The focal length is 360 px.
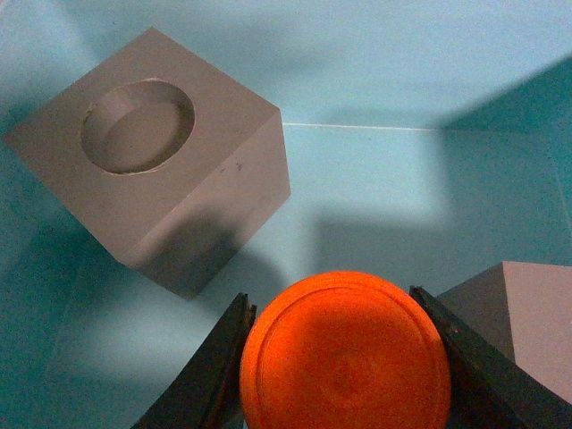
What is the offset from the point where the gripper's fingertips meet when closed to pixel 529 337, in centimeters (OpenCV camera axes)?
(7.2, 1.7, 1.6)

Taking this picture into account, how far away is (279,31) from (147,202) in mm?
115

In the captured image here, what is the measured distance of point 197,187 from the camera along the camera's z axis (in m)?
0.142

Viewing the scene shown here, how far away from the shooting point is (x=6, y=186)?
164 millimetres

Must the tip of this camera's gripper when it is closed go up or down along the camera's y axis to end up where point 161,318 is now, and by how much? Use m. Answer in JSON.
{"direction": "down", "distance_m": 0.034}

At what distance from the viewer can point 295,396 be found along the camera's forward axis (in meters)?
0.078

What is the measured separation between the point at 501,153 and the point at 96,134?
24.2 centimetres

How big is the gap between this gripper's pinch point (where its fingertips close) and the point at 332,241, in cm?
11.8

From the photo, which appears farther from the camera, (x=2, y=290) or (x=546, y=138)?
(x=546, y=138)

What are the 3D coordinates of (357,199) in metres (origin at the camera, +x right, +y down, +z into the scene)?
(0.045, -0.012, 0.227)

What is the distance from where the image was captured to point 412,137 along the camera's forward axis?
0.243 metres

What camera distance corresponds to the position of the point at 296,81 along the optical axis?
21.8cm

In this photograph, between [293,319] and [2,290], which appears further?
[2,290]

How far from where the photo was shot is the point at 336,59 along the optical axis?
20.0cm

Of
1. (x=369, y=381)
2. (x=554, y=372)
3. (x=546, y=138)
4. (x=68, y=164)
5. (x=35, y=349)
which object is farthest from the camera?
(x=546, y=138)

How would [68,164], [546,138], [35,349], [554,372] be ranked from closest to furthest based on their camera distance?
1. [554,372]
2. [68,164]
3. [35,349]
4. [546,138]

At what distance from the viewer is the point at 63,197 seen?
14.2 cm

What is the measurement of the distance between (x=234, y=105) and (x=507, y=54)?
0.148m

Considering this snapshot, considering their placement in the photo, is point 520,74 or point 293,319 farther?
point 520,74

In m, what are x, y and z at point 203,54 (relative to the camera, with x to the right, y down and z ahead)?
(-0.048, -0.095, 0.204)

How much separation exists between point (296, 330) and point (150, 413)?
3.4 centimetres

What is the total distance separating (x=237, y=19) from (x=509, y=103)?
171mm

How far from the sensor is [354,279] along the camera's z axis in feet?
0.268

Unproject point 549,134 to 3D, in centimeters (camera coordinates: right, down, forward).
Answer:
(17.4, -5.6, 23.3)

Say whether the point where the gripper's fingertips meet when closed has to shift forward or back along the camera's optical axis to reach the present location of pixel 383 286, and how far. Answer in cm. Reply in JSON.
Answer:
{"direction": "back", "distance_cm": 1.9}

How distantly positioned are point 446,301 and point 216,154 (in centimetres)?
12.8

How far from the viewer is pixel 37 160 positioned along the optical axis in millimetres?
151
